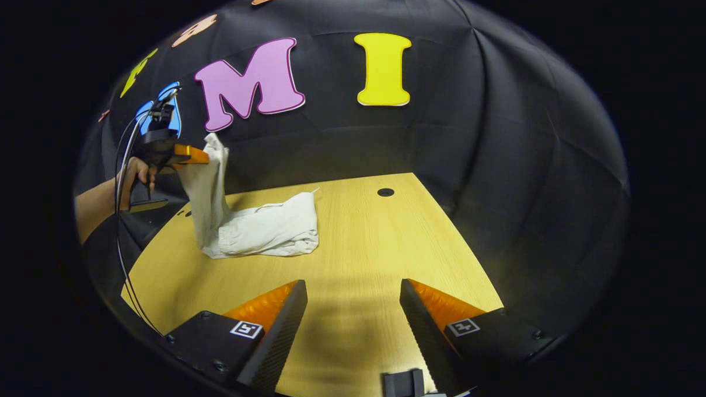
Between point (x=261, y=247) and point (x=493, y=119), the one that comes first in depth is point (x=261, y=247).
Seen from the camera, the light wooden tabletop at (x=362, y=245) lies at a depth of 41.8 cm.
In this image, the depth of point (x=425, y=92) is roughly 49.0 cm.
